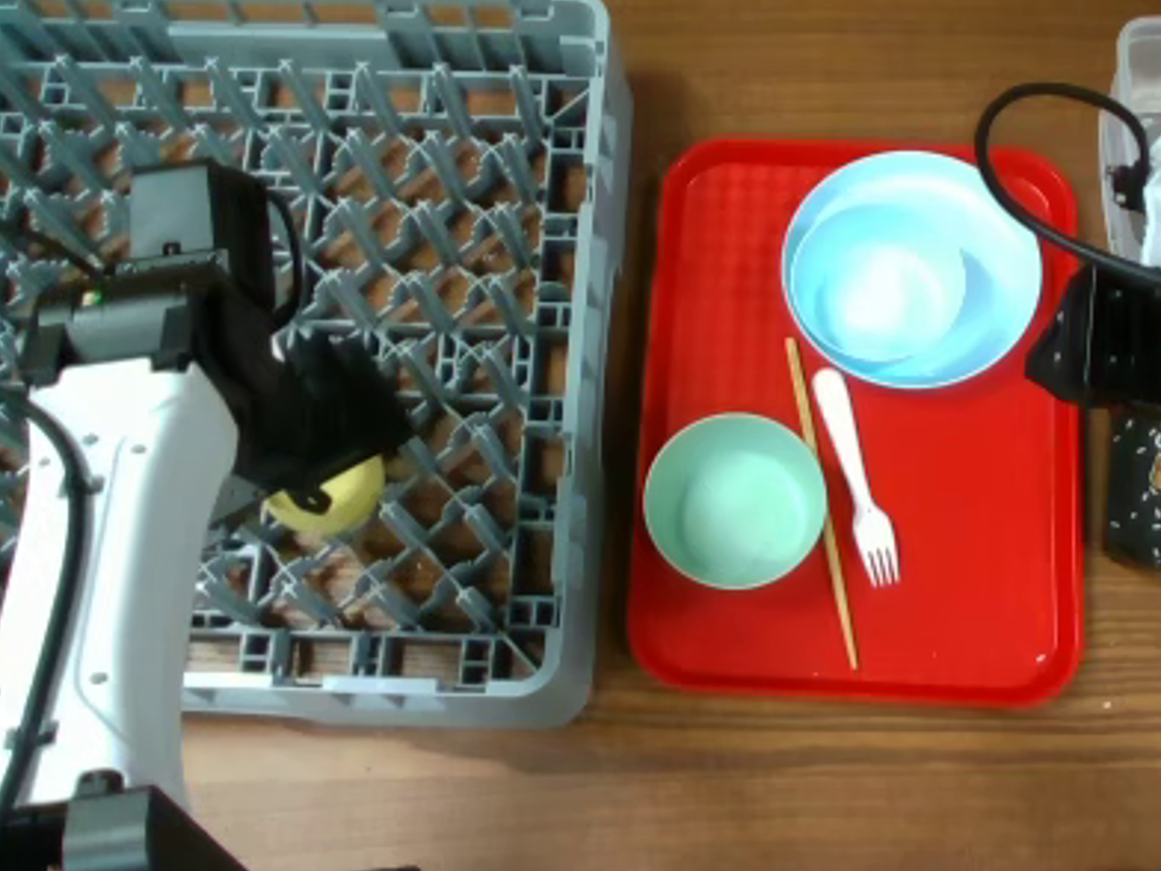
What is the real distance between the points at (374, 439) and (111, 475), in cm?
23.3
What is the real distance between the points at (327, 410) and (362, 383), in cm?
3.2
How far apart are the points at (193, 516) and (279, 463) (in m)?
0.168
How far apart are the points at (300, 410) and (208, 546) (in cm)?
11.1
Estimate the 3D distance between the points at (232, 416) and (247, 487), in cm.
16.4
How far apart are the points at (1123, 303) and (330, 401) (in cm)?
40.8
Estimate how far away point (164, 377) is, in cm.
50.4
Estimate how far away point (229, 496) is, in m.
0.695
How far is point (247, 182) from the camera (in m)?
0.633
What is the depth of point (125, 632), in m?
0.444
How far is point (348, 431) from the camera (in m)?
0.708
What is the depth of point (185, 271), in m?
0.538
